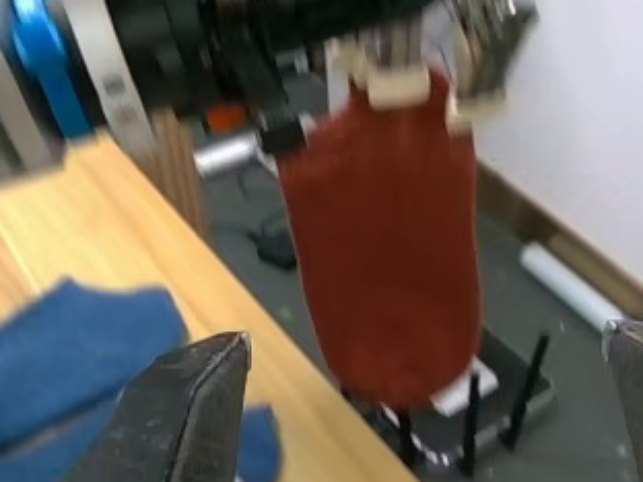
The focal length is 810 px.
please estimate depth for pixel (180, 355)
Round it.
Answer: 9 centimetres
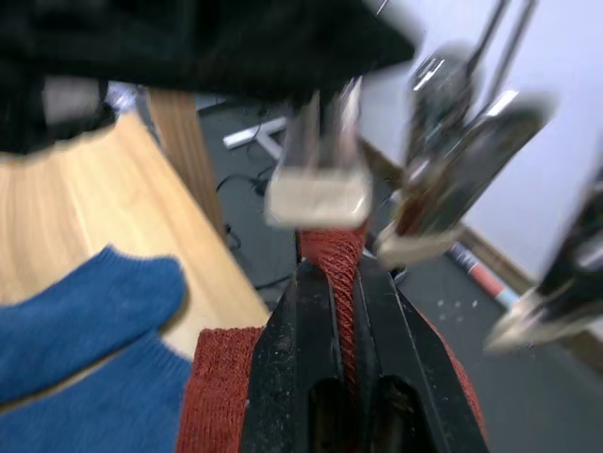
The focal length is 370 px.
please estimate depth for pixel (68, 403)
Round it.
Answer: 23 centimetres
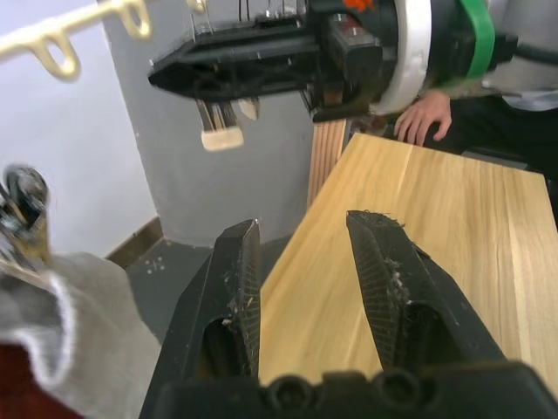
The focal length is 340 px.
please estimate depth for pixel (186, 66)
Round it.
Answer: 14 centimetres
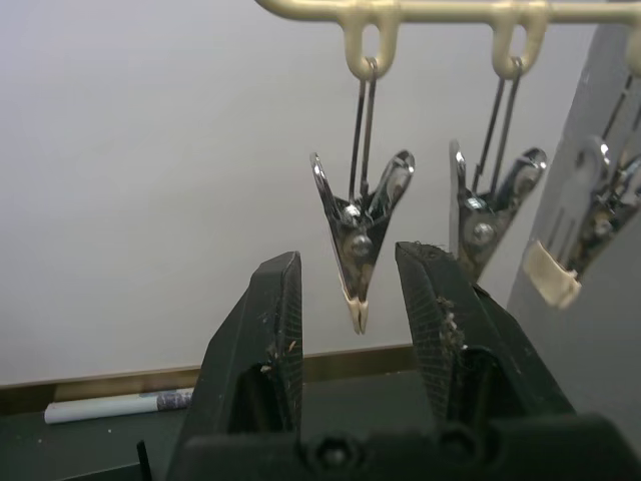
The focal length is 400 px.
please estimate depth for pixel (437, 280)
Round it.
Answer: 8 centimetres
